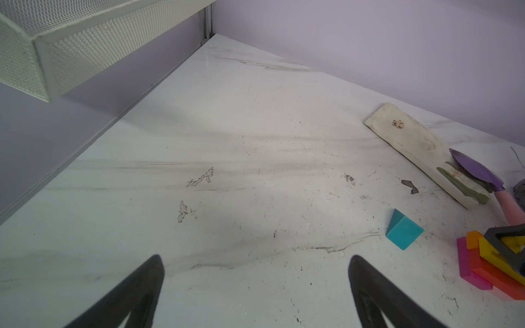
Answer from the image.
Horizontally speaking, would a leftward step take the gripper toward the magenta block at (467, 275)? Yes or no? No
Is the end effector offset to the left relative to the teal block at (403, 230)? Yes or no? Yes
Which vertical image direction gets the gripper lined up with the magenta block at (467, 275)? down
